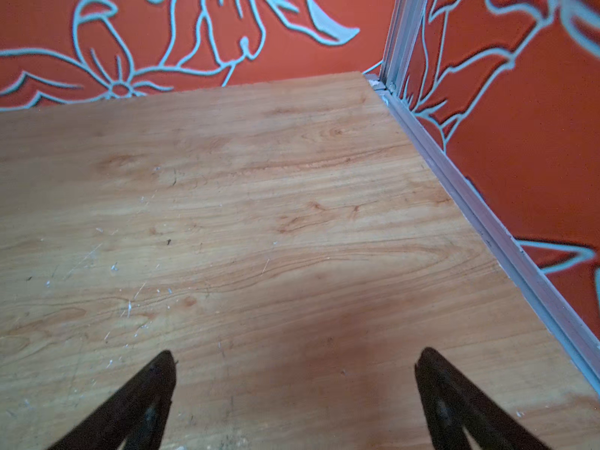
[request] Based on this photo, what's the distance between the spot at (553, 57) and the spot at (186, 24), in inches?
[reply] 17.1 in
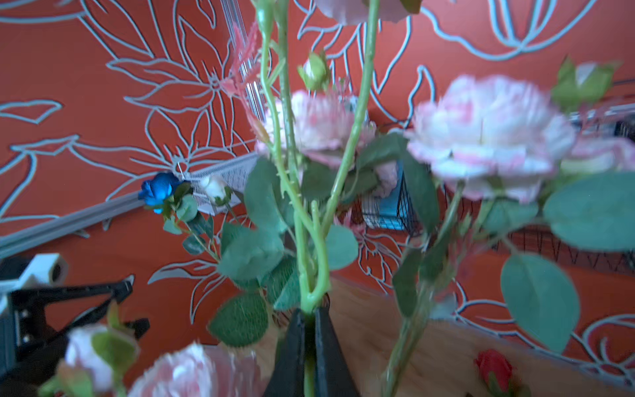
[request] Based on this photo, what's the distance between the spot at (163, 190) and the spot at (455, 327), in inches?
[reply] 25.0 in
